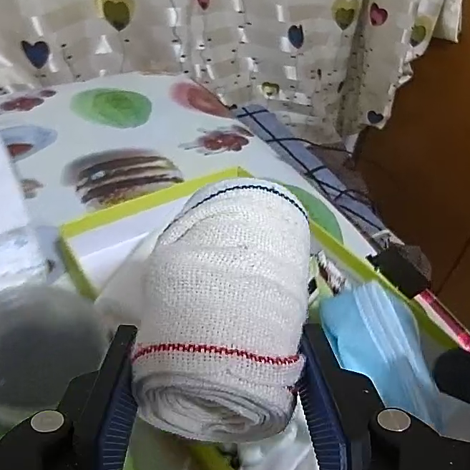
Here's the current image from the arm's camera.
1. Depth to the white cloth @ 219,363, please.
Approx. 0.092 m.
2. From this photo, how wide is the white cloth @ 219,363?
Approx. 0.041 m.
